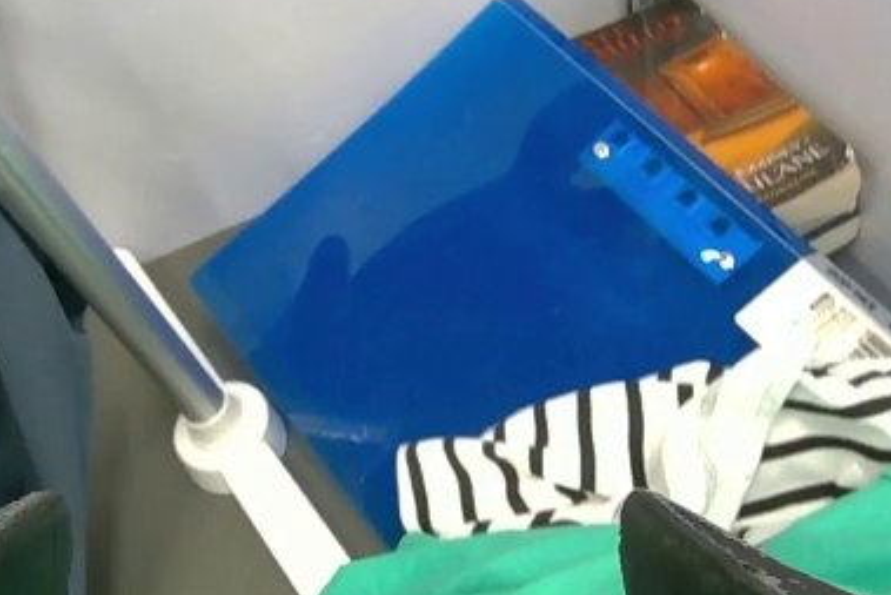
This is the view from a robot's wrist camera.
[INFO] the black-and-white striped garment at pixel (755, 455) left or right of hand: right
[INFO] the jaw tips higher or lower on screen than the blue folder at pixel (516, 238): lower
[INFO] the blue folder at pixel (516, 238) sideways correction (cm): right: 8
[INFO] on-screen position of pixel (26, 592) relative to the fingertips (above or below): below
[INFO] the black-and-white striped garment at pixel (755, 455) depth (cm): 29
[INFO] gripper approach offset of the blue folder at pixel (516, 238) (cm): 29
